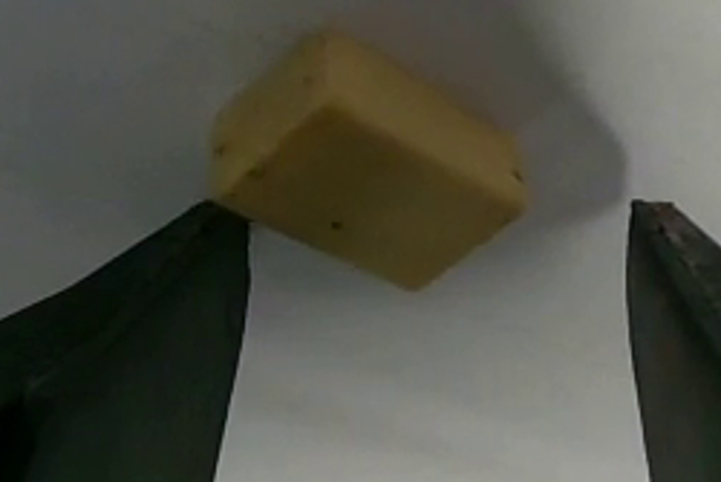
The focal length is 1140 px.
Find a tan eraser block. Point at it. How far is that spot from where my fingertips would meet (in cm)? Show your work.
Where the fingertips would meet: at (430, 222), depth ≈ 14.9 cm
Tan eraser block: at (341, 154), depth ≈ 12.6 cm
Ahead = object depth - fingertip depth = 12.6 - 14.9 = -2.3 cm
Right of the fingertips ≈ -0.9 cm
Down from the fingertips ≈ -1.0 cm
Total distance = sqrt(ahead^2 + right^2 + down^2) = sqrt((-2.3)^2 + (-0.9)^2 + (-1.0)^2) = 2.7 cm
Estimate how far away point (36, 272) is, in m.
0.15
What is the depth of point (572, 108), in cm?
14.3
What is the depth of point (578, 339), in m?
0.18
